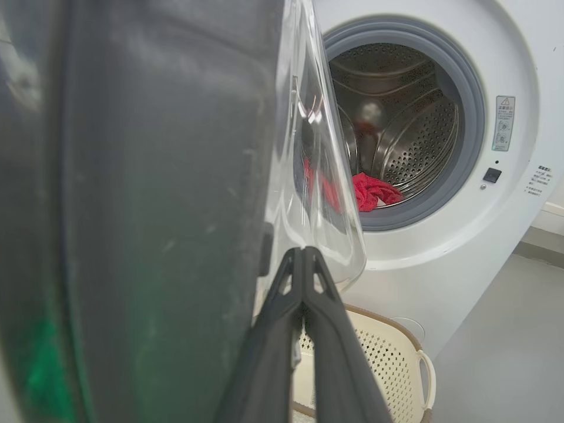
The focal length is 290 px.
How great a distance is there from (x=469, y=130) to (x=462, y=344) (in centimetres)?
61.8

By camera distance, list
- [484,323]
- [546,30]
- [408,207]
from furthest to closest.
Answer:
1. [484,323]
2. [408,207]
3. [546,30]

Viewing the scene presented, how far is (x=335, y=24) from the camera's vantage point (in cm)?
42.6

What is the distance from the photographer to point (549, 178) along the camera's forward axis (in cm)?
39.0

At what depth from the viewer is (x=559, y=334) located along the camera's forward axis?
837 millimetres

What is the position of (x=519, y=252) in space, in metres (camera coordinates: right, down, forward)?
(1.086, 0.188, 1.179)

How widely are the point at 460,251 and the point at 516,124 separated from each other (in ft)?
0.74

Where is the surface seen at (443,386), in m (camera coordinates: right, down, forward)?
(0.371, 0.406, 0.598)

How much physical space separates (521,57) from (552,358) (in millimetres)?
911

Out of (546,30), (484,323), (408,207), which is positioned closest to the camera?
(546,30)

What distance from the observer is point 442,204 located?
0.48 m

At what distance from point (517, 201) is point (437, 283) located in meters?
0.20

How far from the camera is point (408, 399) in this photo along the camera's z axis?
1.618 ft

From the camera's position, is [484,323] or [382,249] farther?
[484,323]

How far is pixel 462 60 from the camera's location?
384 mm

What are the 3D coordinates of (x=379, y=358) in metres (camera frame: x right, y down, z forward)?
(0.214, 0.324, 0.592)

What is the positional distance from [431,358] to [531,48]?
23.74 inches

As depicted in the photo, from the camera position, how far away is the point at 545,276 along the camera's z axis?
113.1cm

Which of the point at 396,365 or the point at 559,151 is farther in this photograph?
the point at 396,365

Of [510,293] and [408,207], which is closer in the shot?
[408,207]

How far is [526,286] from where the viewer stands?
1034 millimetres

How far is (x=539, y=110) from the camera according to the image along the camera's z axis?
1.209ft

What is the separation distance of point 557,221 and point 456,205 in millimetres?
1250
